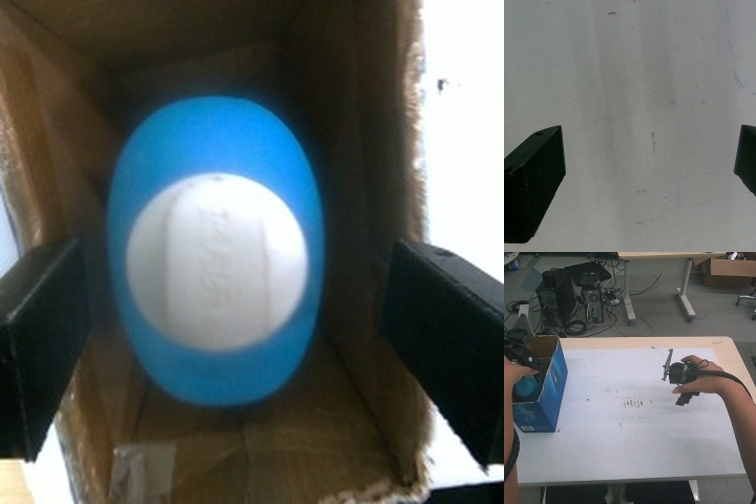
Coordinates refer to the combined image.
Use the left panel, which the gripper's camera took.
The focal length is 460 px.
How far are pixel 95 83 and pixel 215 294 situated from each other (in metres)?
0.149

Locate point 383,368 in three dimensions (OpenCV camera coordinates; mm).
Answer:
(38, 34, 141)

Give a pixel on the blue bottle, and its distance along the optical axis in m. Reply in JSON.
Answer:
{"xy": [215, 246], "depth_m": 0.074}

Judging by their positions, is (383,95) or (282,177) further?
(383,95)

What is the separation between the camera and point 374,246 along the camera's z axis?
137 millimetres

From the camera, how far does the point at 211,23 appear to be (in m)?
0.186

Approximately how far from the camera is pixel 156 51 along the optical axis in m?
0.207

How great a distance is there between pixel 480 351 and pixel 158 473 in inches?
4.00

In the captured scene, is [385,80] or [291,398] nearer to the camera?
[385,80]

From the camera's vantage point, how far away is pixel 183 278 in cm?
7.5

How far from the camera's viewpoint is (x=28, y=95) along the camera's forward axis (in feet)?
0.376

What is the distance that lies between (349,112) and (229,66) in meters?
0.128

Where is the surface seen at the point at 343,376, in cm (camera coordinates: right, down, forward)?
(3.3, 4.6, 17.3)

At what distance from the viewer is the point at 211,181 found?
0.241 ft

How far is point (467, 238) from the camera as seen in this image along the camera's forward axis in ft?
0.939

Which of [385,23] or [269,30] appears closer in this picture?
[385,23]

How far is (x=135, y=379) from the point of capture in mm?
167

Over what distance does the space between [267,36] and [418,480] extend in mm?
205
